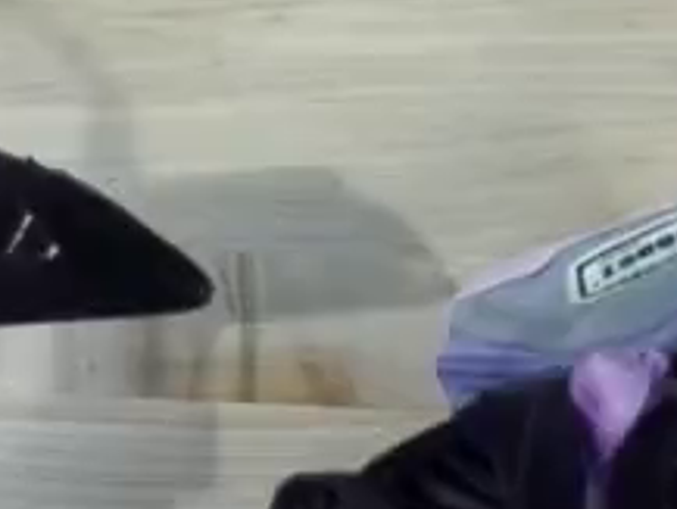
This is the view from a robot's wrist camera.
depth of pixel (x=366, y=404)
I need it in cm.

34.1 cm

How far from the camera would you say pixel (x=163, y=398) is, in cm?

36.7 cm

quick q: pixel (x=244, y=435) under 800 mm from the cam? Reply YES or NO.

YES

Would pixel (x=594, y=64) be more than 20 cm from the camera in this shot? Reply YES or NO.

YES

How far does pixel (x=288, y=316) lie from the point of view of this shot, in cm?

35.3 cm

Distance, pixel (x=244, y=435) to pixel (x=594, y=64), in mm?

152 mm

